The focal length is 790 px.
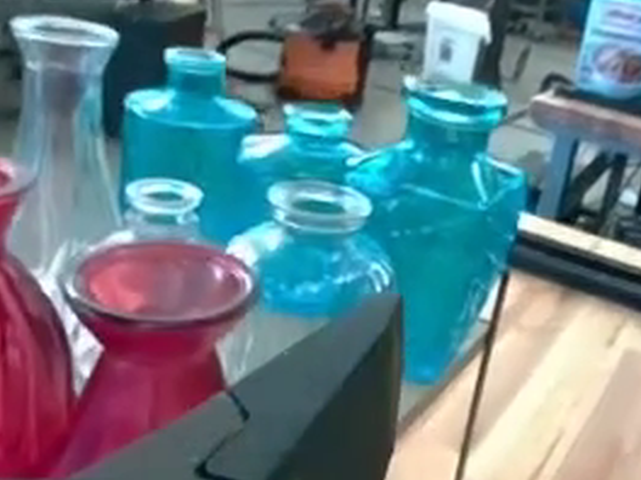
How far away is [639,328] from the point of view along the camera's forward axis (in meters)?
0.749

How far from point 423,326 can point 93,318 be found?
0.179 metres

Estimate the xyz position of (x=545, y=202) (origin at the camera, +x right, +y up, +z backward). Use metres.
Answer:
(0.573, 0.095, -1.956)

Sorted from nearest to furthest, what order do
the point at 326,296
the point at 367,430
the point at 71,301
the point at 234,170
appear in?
1. the point at 367,430
2. the point at 71,301
3. the point at 326,296
4. the point at 234,170

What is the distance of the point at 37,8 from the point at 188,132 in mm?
3638

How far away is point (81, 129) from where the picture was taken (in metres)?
0.333

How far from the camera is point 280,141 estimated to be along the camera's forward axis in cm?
38.0

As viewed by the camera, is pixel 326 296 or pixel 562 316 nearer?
pixel 326 296

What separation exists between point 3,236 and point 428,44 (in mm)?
5798

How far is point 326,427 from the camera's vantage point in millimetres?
75

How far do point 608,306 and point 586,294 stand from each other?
32mm

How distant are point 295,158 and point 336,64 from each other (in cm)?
466.9

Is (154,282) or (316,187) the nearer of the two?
(154,282)

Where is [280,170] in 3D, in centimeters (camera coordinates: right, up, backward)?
(-1.6, 3.1, -36.6)

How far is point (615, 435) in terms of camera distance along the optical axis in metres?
0.579

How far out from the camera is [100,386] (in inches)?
7.99

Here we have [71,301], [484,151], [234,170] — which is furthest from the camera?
[234,170]

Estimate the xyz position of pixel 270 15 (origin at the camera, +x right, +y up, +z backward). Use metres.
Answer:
(-0.324, 1.546, -5.541)

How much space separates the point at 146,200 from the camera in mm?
309

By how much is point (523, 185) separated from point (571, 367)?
366 mm

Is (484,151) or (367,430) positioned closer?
(367,430)

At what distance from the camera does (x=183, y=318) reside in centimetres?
19.0

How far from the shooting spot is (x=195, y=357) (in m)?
0.199
